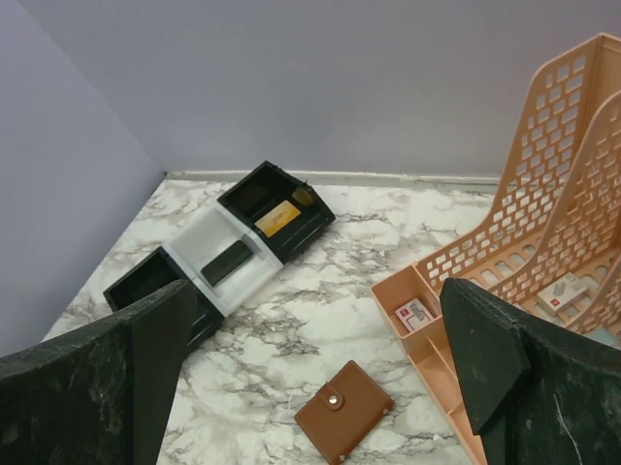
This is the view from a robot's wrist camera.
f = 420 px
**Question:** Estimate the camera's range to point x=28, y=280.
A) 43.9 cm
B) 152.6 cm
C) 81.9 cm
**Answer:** C

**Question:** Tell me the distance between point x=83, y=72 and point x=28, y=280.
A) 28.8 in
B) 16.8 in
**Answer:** B

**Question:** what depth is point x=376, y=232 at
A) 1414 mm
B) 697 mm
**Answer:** B

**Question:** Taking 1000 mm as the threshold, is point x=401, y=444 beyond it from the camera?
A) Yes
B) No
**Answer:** B

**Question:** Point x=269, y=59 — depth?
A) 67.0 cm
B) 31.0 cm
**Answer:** A

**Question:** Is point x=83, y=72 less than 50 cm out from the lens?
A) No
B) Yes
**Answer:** A

